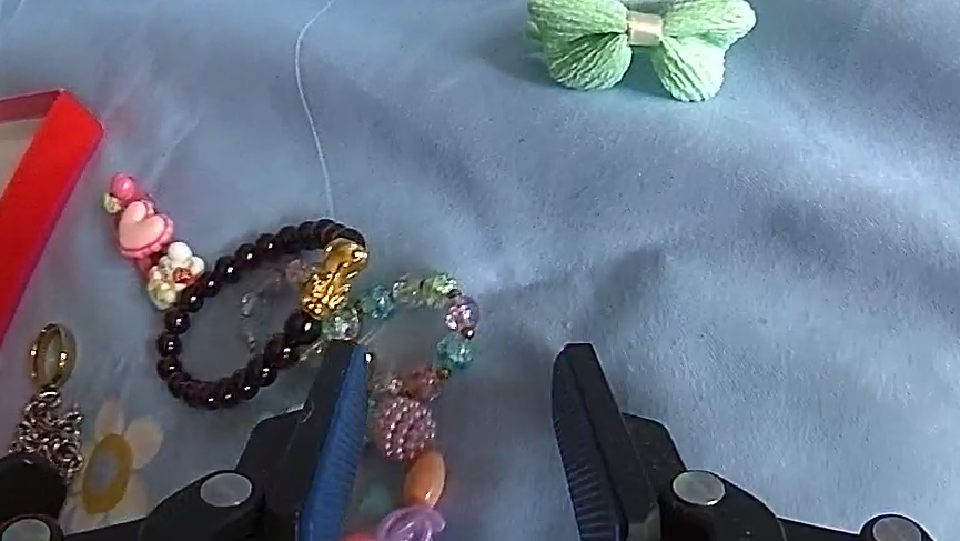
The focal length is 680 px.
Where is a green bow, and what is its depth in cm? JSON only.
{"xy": [584, 34], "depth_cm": 13.7}
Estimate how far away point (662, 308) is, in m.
0.12
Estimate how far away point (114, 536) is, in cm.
7.2
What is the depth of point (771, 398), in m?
0.11
